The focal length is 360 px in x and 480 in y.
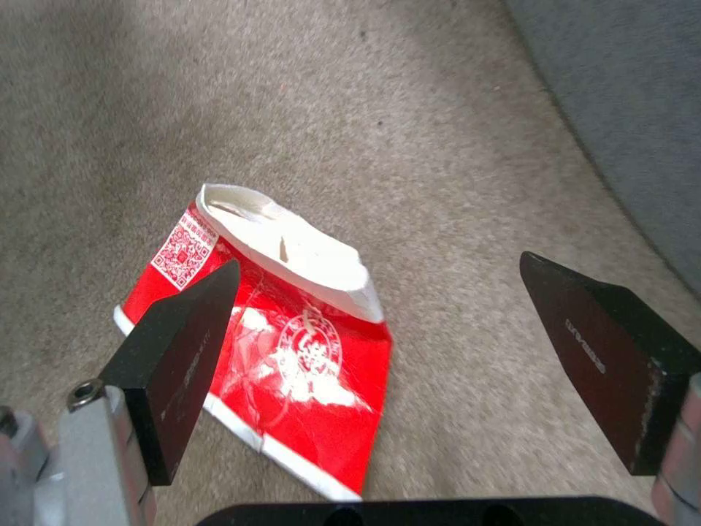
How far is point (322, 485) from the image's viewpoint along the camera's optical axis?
192mm

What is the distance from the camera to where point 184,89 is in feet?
0.894

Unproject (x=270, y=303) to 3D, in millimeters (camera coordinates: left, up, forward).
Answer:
(48, -17, 214)

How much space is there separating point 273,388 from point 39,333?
15.0 cm

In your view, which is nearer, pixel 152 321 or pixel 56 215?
pixel 152 321

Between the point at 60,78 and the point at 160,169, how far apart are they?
100 mm

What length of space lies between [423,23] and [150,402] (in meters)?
0.313

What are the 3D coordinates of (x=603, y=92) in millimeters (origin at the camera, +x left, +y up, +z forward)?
(-184, 94, 256)

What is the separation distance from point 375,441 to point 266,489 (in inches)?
2.59

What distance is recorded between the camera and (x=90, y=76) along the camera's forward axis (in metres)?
0.268

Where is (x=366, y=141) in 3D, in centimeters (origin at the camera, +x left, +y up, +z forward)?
(-1.2, 7.1, 27.1)

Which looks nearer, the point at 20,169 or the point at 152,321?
the point at 152,321

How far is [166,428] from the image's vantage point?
3.22 inches

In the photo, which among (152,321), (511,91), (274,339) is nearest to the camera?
(152,321)

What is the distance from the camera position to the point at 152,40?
0.923 ft

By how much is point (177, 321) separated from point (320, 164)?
0.185 m

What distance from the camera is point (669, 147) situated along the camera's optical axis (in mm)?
230

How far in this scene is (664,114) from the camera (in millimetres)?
227

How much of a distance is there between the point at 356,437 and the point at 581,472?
0.462 ft

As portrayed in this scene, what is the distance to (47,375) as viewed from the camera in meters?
0.211

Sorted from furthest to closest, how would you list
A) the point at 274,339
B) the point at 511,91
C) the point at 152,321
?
the point at 511,91, the point at 274,339, the point at 152,321

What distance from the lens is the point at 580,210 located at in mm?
267
